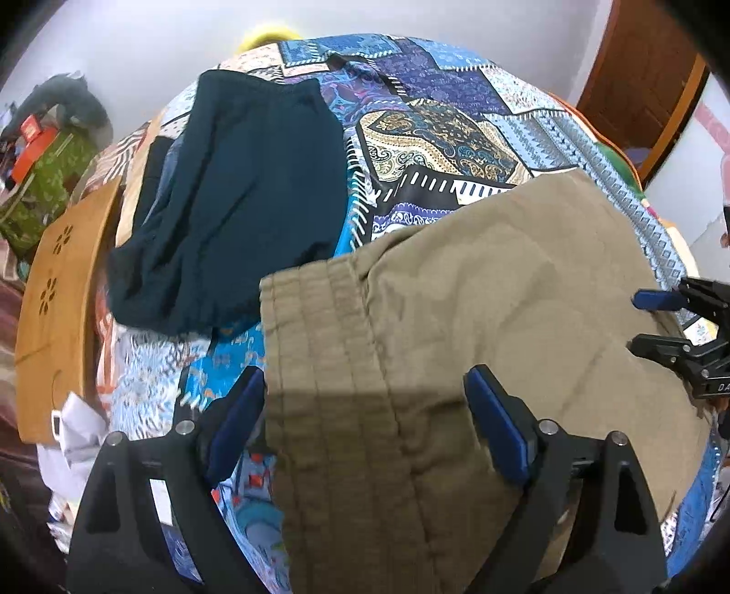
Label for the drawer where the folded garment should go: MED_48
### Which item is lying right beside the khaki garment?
A folded dark cloth item is lying next to the khaki garment.

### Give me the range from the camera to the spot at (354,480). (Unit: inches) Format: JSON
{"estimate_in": 3.2}

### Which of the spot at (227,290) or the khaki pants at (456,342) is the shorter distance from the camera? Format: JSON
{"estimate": "khaki pants at (456,342)"}

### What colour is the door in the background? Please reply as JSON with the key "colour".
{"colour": "brown"}

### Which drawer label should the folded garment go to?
MED_48

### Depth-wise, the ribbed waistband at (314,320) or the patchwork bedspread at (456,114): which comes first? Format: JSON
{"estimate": "ribbed waistband"}

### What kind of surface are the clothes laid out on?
A bed with a patterned cover

